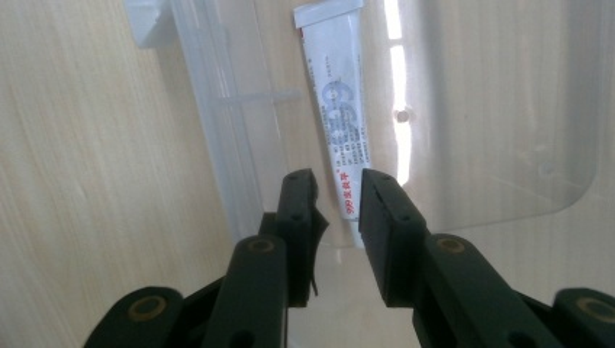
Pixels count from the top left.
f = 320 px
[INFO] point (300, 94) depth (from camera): 17 cm
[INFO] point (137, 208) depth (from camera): 19 cm
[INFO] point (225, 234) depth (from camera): 19 cm
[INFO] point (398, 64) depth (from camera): 17 cm
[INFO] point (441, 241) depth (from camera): 7 cm
